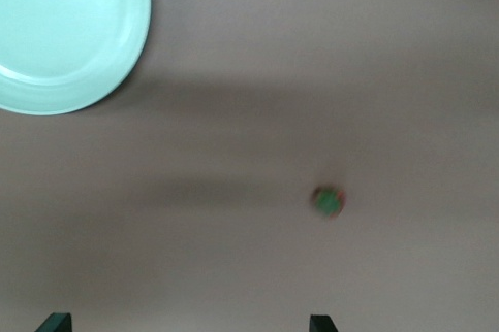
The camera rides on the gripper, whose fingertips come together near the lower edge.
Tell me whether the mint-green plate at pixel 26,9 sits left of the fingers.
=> yes
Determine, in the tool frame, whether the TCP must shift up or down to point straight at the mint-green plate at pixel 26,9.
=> up
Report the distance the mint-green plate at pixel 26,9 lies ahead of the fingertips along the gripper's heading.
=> 19.0 centimetres
